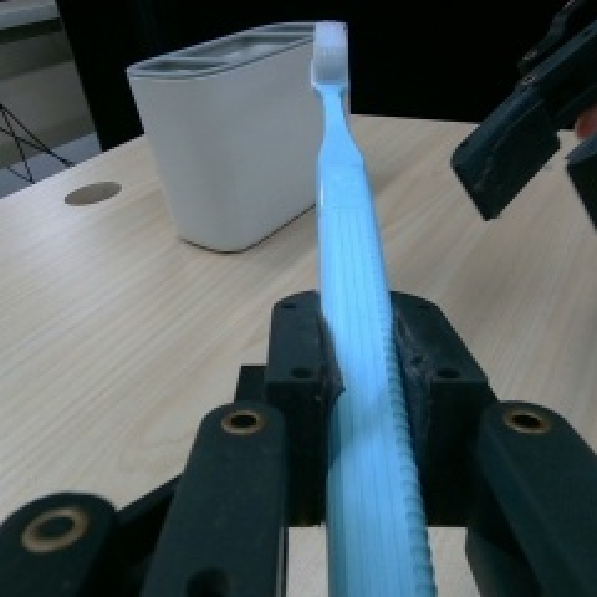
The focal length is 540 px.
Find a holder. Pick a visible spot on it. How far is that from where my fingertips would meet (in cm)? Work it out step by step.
Where the fingertips would meet: at (354, 334), depth ≈ 11.4 cm
Holder: at (235, 138), depth ≈ 30.7 cm
Ahead = object depth - fingertip depth = 30.7 - 11.4 = 19.3 cm
Right of the fingertips ≈ -5.2 cm
Down from the fingertips ≈ -9.9 cm
Total distance = sqrt(ahead^2 + right^2 + down^2) = sqrt(19.3^2 + (-5.2)^2 + (-9.9)^2) = 22.3 cm
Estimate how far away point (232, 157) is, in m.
0.313
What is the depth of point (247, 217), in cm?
33.7
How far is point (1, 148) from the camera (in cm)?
152.9
